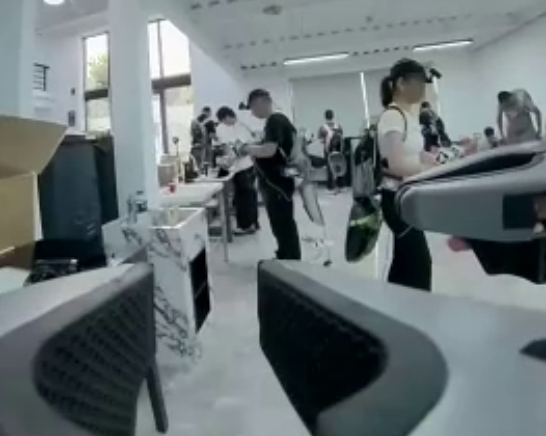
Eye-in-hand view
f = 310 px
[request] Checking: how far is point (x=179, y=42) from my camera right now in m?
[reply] 3.62m.
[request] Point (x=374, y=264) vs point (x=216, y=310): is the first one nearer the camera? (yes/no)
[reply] No.
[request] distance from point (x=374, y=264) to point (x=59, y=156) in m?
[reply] 2.53m.
